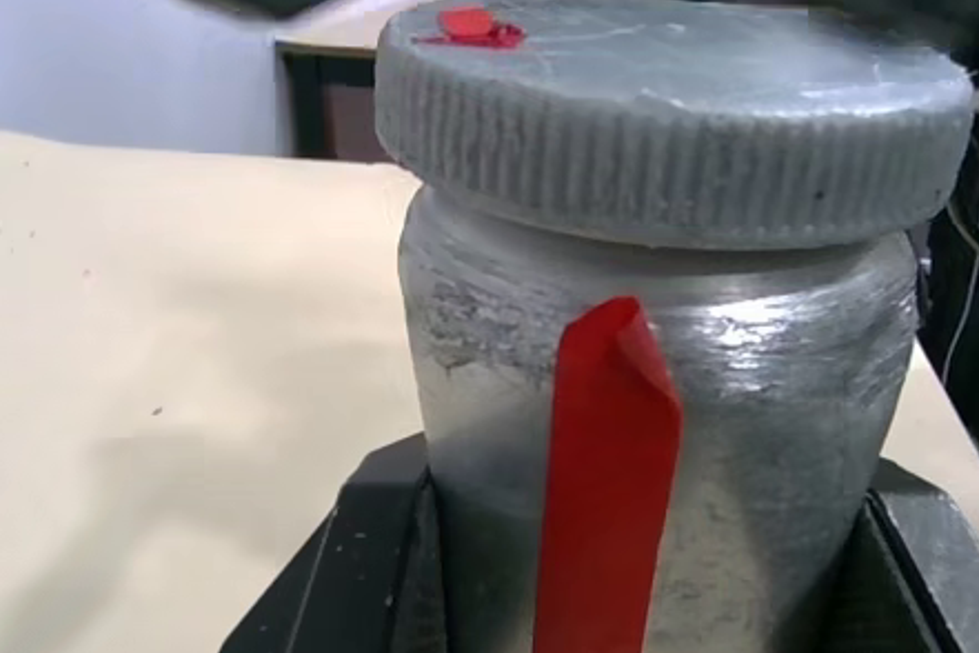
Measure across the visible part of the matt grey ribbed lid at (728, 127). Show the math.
Physical size ≈ 4.4 cm
Edges: (375, 103), (960, 144)
Apparent size = sqrt((960 - 375)^2 + (144 - 103)^2) = 586 px
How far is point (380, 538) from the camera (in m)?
0.07
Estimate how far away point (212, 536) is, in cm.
28.9
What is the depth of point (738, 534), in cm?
6.8
